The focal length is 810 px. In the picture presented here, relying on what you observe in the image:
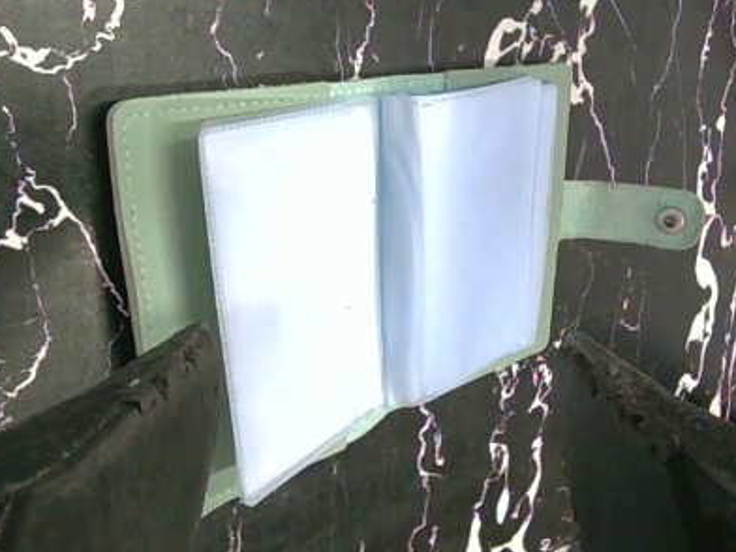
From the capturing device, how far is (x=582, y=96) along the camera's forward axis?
0.930ft

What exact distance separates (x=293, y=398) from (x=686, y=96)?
0.711 ft

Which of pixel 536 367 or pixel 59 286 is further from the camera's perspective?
pixel 536 367

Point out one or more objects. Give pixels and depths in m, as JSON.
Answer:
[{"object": "card holder", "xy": [306, 284], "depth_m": 0.210}]

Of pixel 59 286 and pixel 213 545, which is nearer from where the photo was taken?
pixel 59 286

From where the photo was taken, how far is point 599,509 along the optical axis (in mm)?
115

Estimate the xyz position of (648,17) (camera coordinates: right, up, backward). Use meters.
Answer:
(0.106, 0.097, -0.297)

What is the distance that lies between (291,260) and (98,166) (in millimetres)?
51

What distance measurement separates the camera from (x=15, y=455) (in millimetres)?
87

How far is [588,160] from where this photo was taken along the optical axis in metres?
0.29

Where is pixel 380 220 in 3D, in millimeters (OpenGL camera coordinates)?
(4, 16, -230)

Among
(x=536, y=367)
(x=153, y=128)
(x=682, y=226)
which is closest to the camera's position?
(x=153, y=128)

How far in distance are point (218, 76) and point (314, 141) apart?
1.11 inches

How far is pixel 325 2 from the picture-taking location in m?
0.21

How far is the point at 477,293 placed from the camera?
10.07 inches

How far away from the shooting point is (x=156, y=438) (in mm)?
112

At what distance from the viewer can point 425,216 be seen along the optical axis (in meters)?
0.23

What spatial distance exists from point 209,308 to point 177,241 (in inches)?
0.76
